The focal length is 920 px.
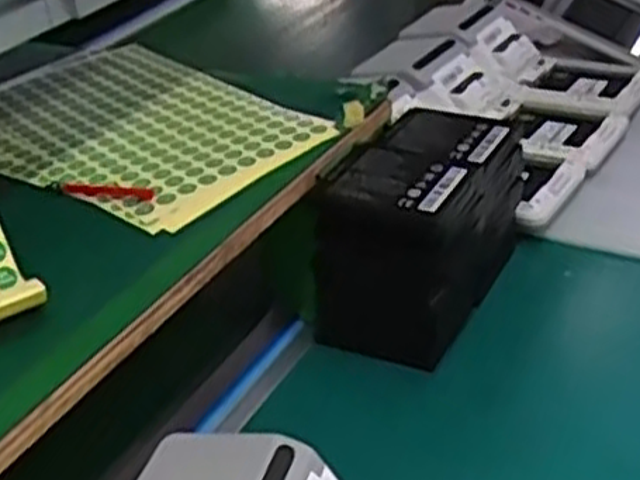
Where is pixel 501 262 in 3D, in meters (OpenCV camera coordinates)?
(0.113, 0.014, 0.571)

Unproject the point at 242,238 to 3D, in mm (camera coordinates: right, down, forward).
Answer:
(-37, -1, 443)

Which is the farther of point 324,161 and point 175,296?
point 324,161

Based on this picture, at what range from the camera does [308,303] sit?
0.533 metres

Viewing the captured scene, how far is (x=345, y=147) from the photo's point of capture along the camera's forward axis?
19.86 inches

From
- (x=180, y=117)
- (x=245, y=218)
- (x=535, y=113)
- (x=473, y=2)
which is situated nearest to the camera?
(x=245, y=218)

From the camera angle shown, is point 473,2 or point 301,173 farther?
point 473,2

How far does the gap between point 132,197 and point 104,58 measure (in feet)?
0.696

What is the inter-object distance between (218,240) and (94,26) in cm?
81.2

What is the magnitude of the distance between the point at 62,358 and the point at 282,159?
0.159 m

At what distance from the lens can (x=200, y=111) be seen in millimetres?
548

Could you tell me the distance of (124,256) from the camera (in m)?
0.432

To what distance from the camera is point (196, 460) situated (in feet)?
1.245

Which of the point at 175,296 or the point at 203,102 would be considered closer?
the point at 175,296

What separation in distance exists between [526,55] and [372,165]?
1.076 ft

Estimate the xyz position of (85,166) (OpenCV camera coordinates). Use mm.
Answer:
(-125, -39, 503)

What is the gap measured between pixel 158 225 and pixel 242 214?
0.132 ft

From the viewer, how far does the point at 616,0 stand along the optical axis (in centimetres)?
85.5

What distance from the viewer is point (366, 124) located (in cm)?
52.3

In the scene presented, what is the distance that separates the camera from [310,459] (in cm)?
37.3

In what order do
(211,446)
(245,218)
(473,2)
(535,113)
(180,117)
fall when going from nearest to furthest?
(211,446) < (245,218) < (180,117) < (535,113) < (473,2)

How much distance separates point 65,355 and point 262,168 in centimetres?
14.6

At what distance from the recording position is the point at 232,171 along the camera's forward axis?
0.475 meters
